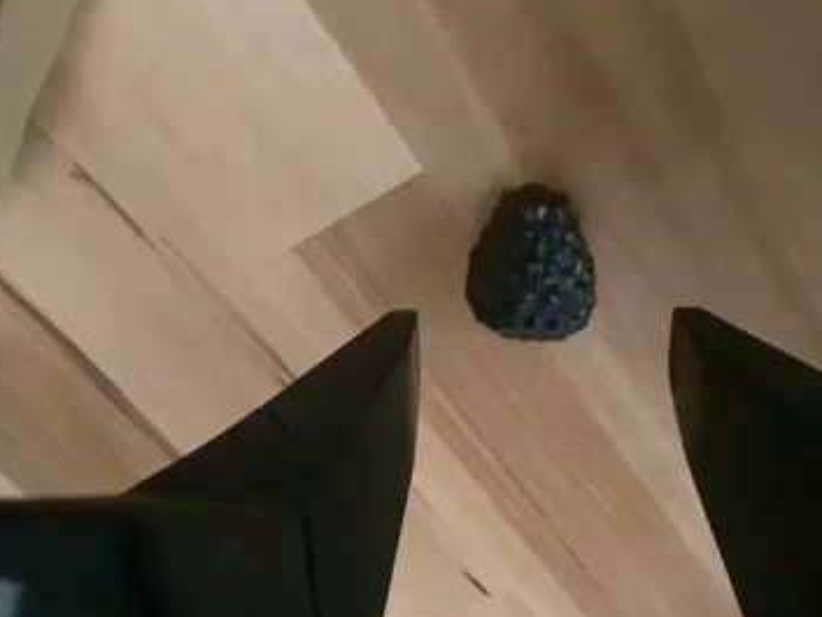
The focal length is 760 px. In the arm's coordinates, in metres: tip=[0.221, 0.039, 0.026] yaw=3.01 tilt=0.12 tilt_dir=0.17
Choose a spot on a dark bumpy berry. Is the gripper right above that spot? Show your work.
Dark bumpy berry: pixel (534, 264)
Where the gripper would land: (559, 269)
Error right in the image ≈ -0.004 m
Error up in the image ≈ 0.000 m
Image right, in the arm's axes = (cos(yaw), sin(yaw)) = (cos(3.01), sin(3.01)) = (-0.991, 0.131)
Image up, in the arm's axes = (-sin(yaw), cos(yaw)) = (-0.131, -0.991)
Move = error right × image right + error up × image up = -0.004 × (-0.991, 0.131) + 0.000 × (-0.131, -0.991) = (0.004, -0.001) m
New position = tip + move = (0.221, 0.039) + (0.004, -0.001) = (0.225, 0.038) m
Length of the move = √(0.004² + (-0.001)²) = 0.004 m
Lined up (within 0.02 m)? 0.004 < 0.02, so yes
